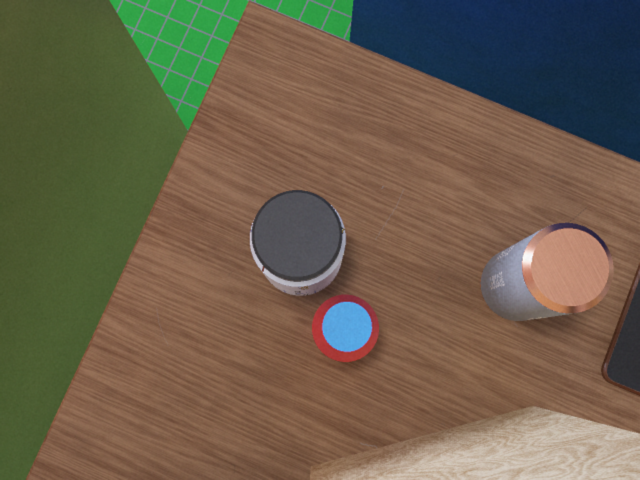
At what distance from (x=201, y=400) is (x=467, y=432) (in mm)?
190

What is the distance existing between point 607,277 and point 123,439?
0.350m

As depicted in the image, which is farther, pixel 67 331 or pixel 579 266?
pixel 67 331

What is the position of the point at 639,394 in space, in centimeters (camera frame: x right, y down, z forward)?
(22.8, 11.1, 59.3)

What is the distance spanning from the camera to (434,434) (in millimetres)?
586

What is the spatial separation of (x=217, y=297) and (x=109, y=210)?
543mm

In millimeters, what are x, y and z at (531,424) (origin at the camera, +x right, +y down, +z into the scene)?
(131, 115, 515)

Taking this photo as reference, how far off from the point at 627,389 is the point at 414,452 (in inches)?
6.89

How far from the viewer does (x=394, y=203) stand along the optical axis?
61.8 centimetres

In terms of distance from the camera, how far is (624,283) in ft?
2.002

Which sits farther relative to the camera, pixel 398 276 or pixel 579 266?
pixel 398 276

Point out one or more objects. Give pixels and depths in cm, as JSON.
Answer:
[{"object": "bottle", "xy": [345, 328], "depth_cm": 50.3}]

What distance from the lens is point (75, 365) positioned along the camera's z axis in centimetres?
125.6

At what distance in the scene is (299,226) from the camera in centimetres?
50.2

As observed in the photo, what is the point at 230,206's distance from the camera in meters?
0.618

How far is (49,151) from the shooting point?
2.754 feet

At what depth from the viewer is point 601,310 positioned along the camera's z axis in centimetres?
60.8

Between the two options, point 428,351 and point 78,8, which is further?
point 78,8
